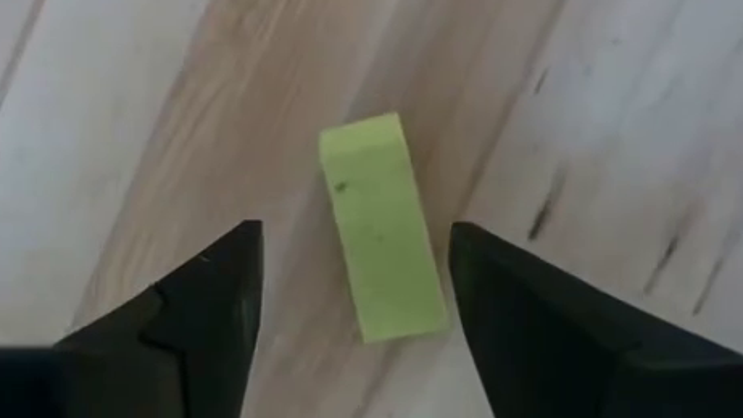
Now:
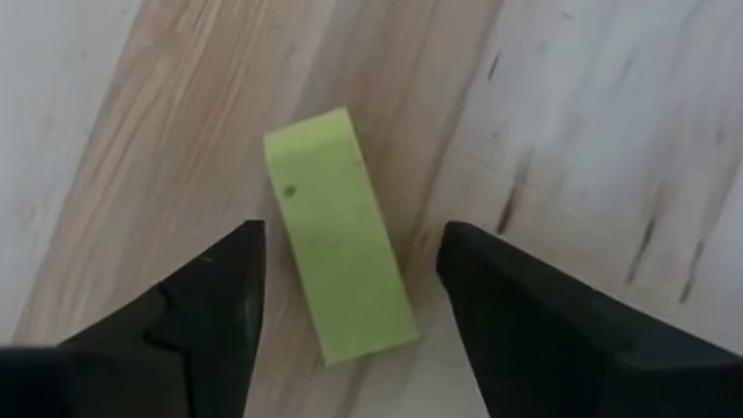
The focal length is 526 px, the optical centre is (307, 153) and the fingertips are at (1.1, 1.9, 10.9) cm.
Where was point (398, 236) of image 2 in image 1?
[438, 231]
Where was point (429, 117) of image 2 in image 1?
[475, 125]
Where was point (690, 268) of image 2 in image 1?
[707, 281]
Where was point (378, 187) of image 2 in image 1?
[422, 186]
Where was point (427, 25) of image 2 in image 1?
[478, 42]
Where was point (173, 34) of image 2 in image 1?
[238, 31]
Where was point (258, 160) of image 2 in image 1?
[313, 154]
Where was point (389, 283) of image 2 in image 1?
[425, 273]
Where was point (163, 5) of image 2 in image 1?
[230, 2]
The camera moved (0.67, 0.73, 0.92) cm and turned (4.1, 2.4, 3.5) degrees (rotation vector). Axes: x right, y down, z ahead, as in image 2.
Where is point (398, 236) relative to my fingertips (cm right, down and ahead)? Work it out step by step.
In image 1: (438, 231)
Lens distortion: small
Corrected for the turn = (438, 231) rotated by (-4.1, -2.4, -3.5) degrees = (422, 261)
Parallax in y = 261 - 236 = 25 px
Pixels from centre = 261 - 153 = 108 px
Depth = (focal length × move down - pixels from centre × move ahead) / parallax = (526 × 0.73 - 108 × 0.92) / 25 = (383.98 - 99.36) / 25 = 284.62 / 25 = 11.4 cm
Right of the camera = (x - centre x) × depth / focal length = (398 - 307) × 11.4 / 526 = 2.0 cm
Down from the camera = (y - centre y) × depth / focal length = (236 - 153) × 11.4 / 526 = 1.8 cm
Offset = (right, down, depth) - fingertips = (2.0, 1.8, 11.4) - (1.1, 1.9, 10.9) = (0.9, -0.1, 0.5) cm
Would the fingertips close on that exact spot? yes
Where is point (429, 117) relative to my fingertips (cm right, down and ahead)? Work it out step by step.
In image 1: (475, 125)
Lens distortion: small
Corrected for the turn = (475, 125) rotated by (-4.1, -2.4, -3.5) degrees = (450, 153)
Parallax in y = 153 - 117 = 36 px
Pixels from centre = 153 - 153 = 0 px
Depth = (focal length × move down - pixels from centre × move ahead) / parallax = (526 × 0.73 - 0 × 0.92) / 36 = (383.98 - 0) / 36 = 383.98 / 36 = 10.7 cm
Right of the camera = (x - centre x) × depth / focal length = (429 - 307) × 10.7 / 526 = 2.5 cm
Down from the camera = (y - centre y) × depth / focal length = (117 - 153) × 10.7 / 526 = -0.7 cm
Offset = (right, down, depth) - fingertips = (2.5, -0.7, 10.7) - (1.1, 1.9, 10.9) = (1.4, -2.6, -0.2) cm
Would the fingertips close on that exact spot? no
